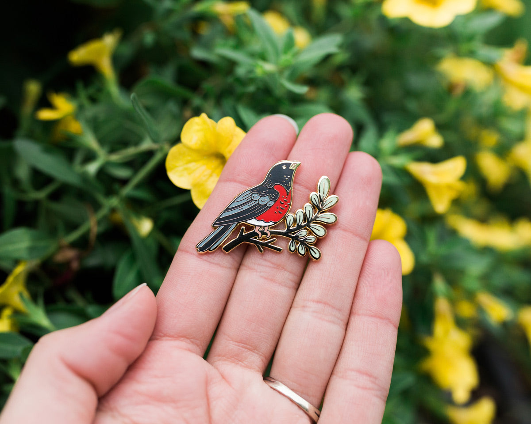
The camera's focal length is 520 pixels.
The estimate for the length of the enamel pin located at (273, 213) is 4.2 centimetres.
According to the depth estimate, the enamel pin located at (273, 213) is 14.8 centimetres from the camera.
